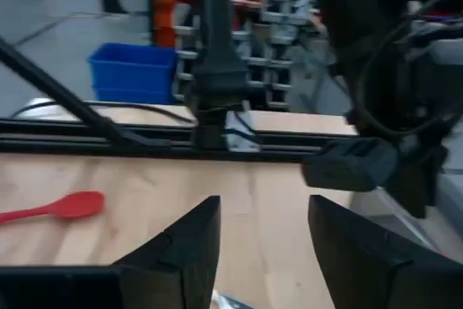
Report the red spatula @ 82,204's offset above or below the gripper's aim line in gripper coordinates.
down: 0.128 m
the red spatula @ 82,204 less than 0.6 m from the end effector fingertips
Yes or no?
yes
